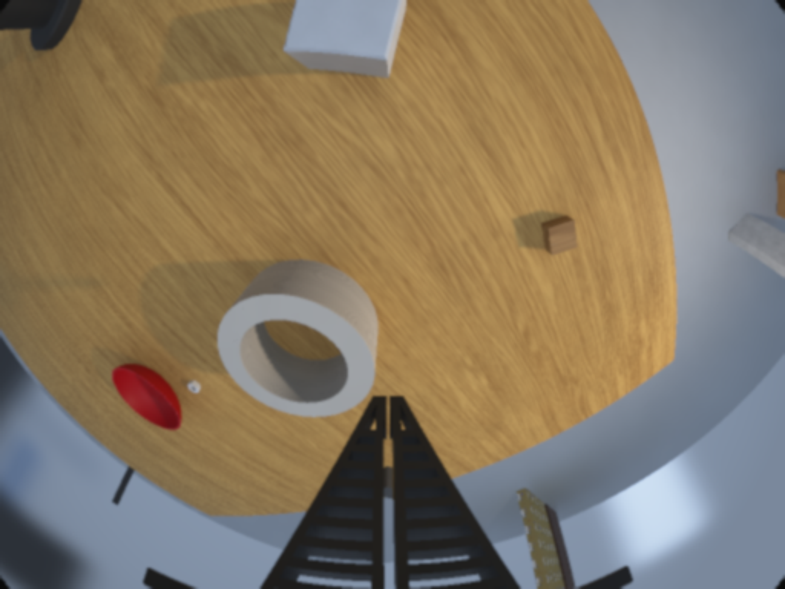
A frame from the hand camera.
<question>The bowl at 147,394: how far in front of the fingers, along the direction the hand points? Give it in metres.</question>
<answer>0.114 metres in the pointing direction.</answer>
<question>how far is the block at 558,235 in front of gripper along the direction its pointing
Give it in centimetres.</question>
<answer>Roughly 9.3 centimetres.</answer>
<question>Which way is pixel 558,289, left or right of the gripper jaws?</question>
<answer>Looks like right.</answer>
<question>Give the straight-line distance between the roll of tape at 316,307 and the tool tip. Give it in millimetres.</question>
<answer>About 73 millimetres.</answer>
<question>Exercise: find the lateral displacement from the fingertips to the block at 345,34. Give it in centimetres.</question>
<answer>It comes to 1.8 centimetres to the left.</answer>
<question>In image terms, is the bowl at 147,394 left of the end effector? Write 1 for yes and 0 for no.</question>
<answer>1</answer>
